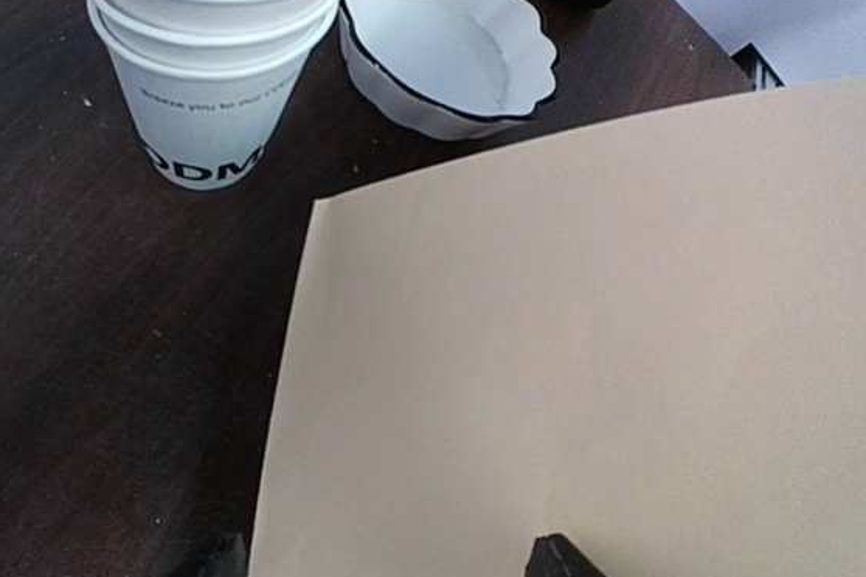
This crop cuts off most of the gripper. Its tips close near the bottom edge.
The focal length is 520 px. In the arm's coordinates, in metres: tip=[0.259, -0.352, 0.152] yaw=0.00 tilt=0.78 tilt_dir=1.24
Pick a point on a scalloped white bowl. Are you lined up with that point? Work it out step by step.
Scalloped white bowl: pixel (447, 51)
Spot straight below the gripper: (292, 500)
Offset right in the image ≈ 0.079 m
Offset up in the image ≈ 0.261 m
Image right, in the arm's axes = (cos(yaw), sin(yaw)) = (cos(0.00), sin(0.00)) = (1.000, 0.000)
Image up, in the arm's axes = (-sin(yaw), cos(yaw)) = (0.000, 1.000)
Move = offset right × image right + offset up × image up = 0.079 × (1.000, 0.000) + 0.261 × (0.000, 1.000) = (0.079, 0.261) m
Goal = tip + move = (0.259, -0.352) + (0.079, 0.261) = (0.338, -0.091) m
Length of the move = √(0.079² + 0.261²) = 0.273 m
Lined up (within 0.02 m)? 0.273 ≥ 0.02, so no
